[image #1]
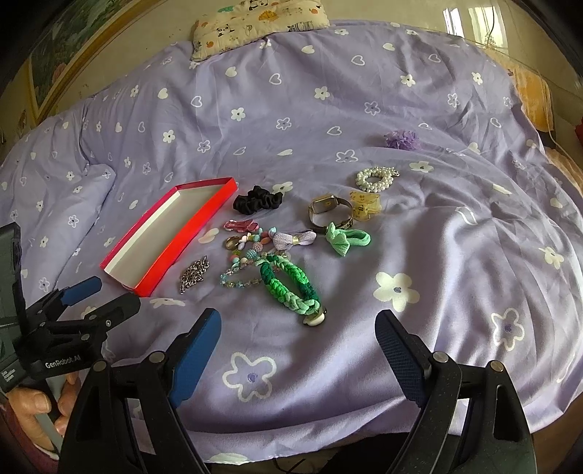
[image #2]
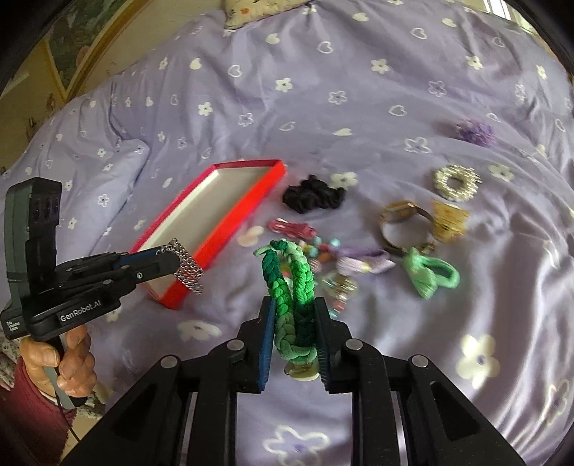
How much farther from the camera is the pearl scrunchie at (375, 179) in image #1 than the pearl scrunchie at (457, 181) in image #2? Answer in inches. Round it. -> 5 inches
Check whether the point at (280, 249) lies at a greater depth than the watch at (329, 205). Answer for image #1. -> no
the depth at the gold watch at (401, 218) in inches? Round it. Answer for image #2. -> approximately 8 inches
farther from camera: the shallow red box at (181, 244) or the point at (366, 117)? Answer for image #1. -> the point at (366, 117)
